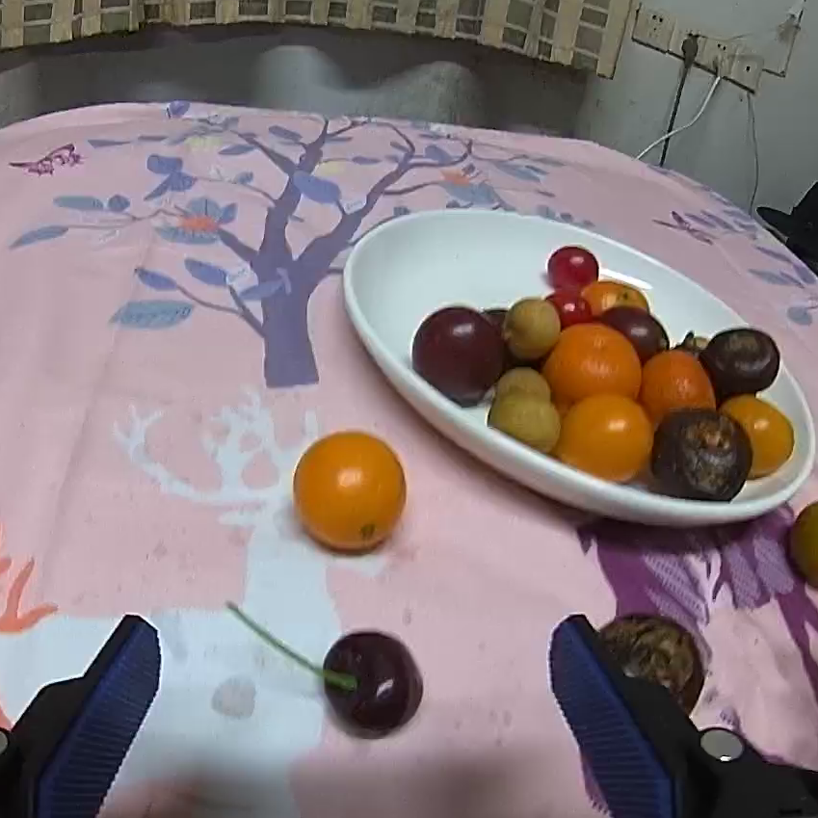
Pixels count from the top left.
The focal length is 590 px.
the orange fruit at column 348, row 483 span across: 4 cm
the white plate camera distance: 33 cm
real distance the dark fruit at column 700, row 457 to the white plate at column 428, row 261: 19 cm
